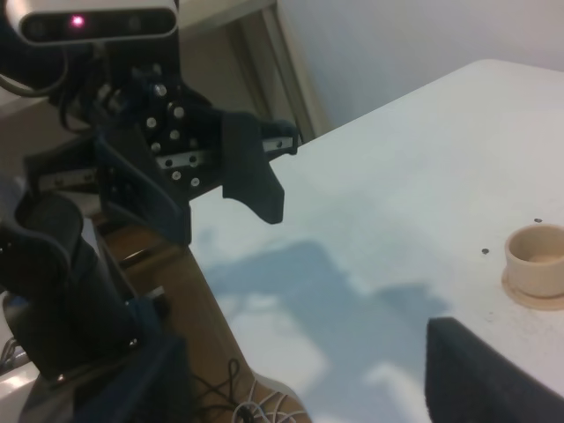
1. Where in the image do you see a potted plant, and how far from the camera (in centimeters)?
no potted plant visible
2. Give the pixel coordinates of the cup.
(537,256)
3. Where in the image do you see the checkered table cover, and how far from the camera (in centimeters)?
no checkered table cover in view
